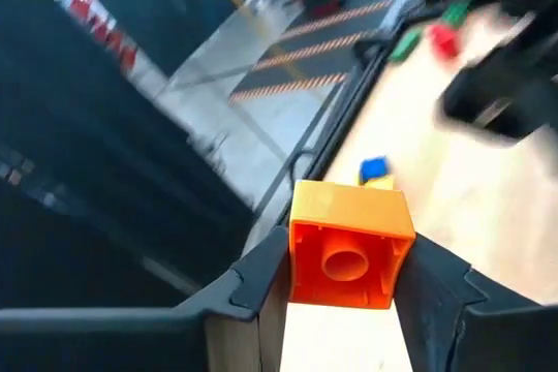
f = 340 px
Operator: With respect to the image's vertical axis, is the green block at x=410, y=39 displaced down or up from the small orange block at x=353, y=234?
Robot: up
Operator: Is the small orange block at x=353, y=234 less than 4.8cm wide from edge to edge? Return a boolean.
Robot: True
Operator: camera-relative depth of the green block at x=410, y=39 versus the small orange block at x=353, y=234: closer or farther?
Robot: farther
